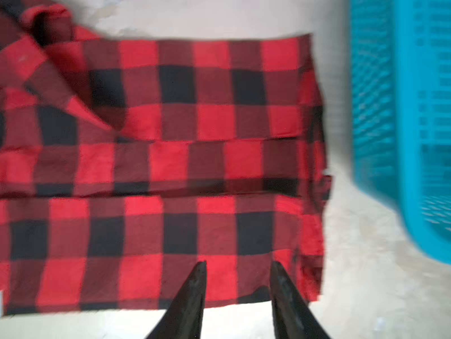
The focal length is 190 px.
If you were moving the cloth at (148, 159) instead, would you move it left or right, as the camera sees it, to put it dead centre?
right
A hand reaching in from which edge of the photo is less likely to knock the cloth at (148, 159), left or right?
right
